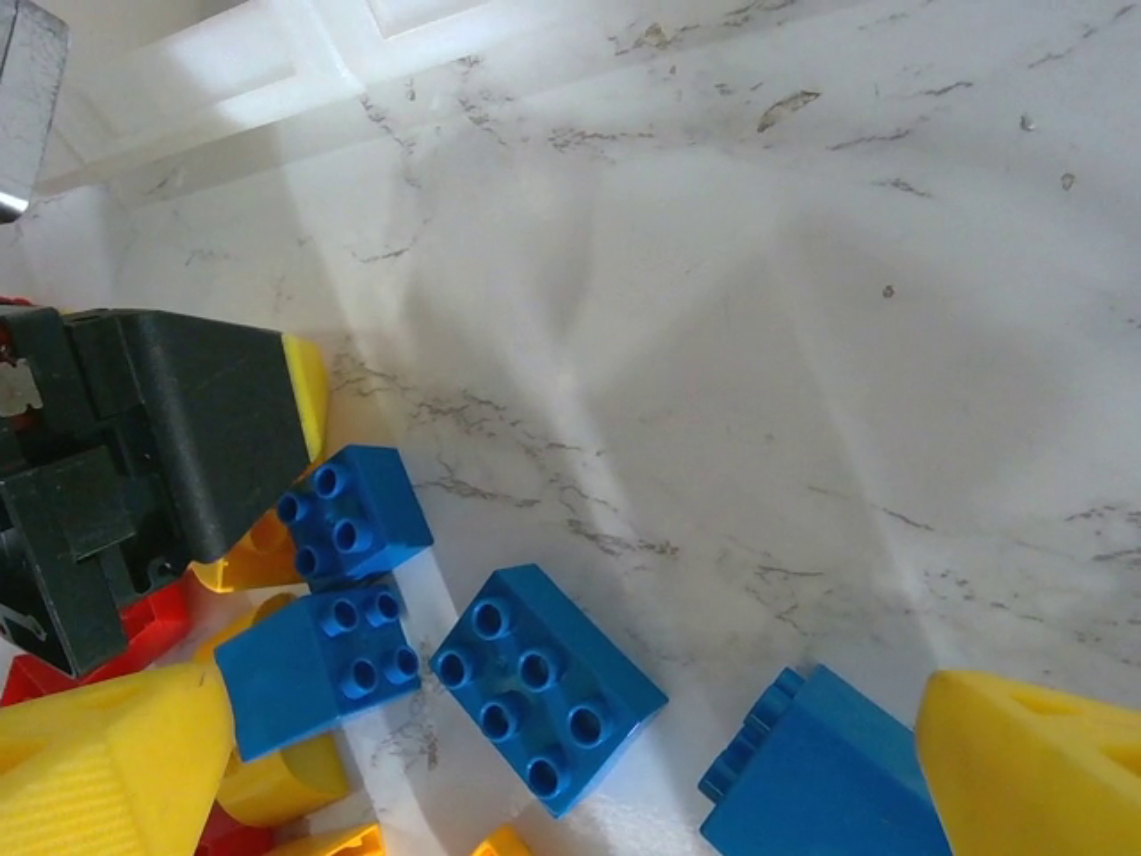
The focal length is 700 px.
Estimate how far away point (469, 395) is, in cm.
19.7
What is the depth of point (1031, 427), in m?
0.135
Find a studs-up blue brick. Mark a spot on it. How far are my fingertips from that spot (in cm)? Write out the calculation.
Where the fingertips would meet: pixel (574, 704), depth ≈ 9.3 cm
Studs-up blue brick: pixel (541, 678), depth ≈ 15.6 cm
Ahead = object depth - fingertip depth = 15.6 - 9.3 = 6.3 cm
Right of the fingertips ≈ -0.7 cm
Down from the fingertips ≈ 1.9 cm
Total distance = √(ahead² + right² + down²) = √(6.3² + (-0.7)² + 1.9²) = 6.6 cm
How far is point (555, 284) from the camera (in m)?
0.187
